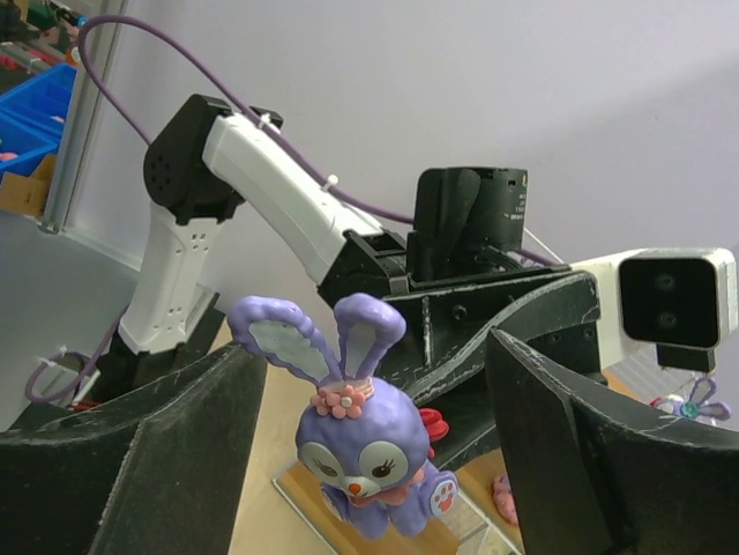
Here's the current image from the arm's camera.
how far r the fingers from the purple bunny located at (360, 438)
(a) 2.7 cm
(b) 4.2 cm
b
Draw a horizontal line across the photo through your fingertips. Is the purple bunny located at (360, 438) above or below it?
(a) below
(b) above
a
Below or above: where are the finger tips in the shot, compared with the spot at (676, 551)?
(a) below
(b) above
b
